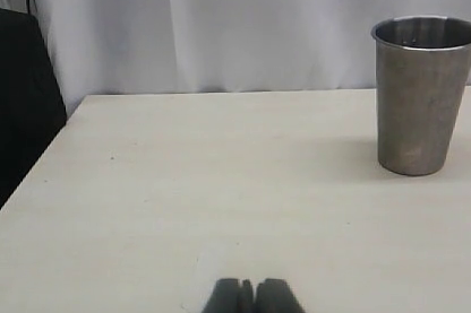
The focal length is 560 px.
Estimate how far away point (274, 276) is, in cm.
40.3
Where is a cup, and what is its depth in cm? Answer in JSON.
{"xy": [424, 93], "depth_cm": 45.6}
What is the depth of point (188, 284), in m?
0.401
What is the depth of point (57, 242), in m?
0.451
